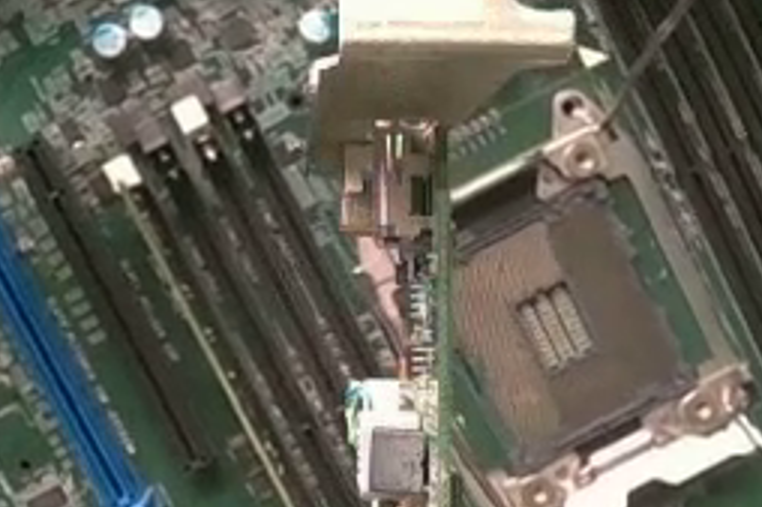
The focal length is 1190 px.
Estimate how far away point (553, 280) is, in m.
0.297
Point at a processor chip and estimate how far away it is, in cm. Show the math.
Pixel: (571, 349)
Endpoints: (506, 214), (609, 434)
Apparent size = sqrt((609 - 506)**2 + (434 - 214)**2) = 243 px
Physical size ~ 6.2 cm
Depth = focal length * physical size / apparent size = 1190 * 6.2 / 243 = 30.4 cm
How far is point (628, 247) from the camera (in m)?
0.297
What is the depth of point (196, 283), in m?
0.294
